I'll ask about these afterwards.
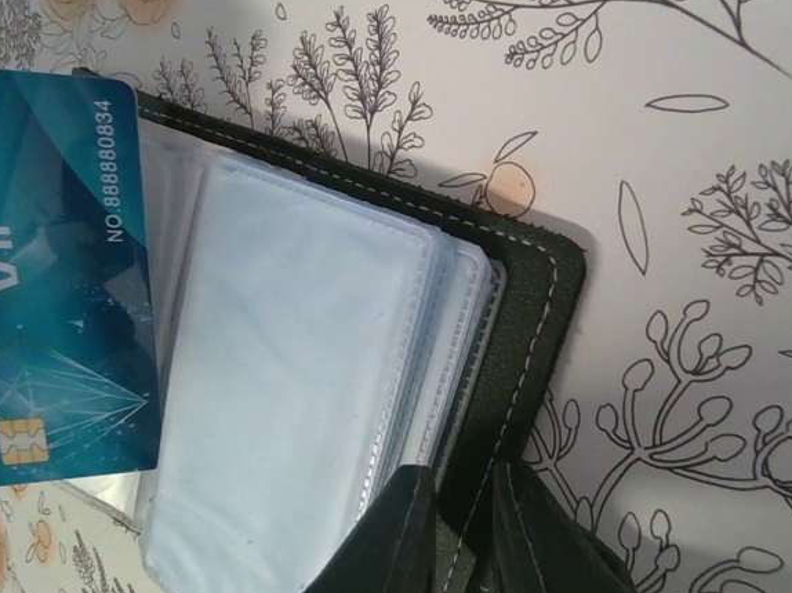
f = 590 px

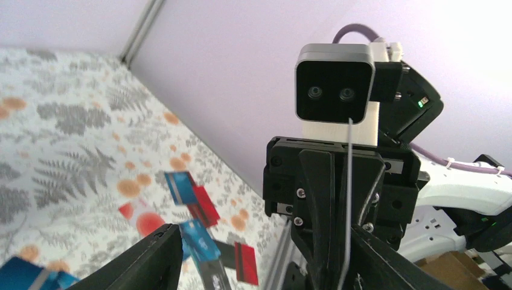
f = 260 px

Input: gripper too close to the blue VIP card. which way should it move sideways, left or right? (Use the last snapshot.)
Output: right
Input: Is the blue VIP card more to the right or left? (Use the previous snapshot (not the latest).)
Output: left
